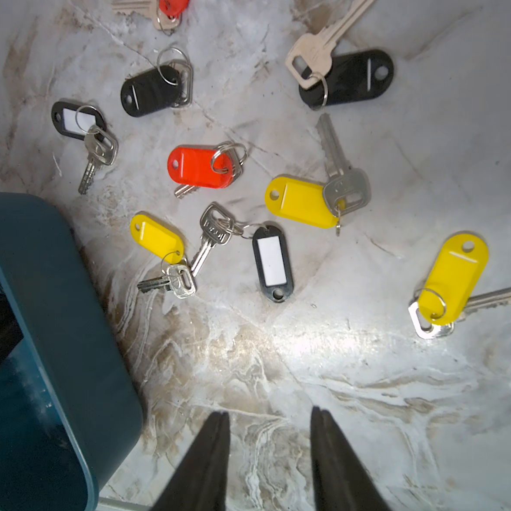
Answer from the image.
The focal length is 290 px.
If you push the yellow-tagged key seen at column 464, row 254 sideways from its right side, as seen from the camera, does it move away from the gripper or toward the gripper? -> toward the gripper
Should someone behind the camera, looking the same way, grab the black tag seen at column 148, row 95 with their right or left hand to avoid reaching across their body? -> left
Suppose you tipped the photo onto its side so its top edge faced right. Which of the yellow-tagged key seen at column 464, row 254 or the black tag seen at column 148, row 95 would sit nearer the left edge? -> the yellow-tagged key
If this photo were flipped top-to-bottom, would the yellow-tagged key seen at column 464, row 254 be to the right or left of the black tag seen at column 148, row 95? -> right
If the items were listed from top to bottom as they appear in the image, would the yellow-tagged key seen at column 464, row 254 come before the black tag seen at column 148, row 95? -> no
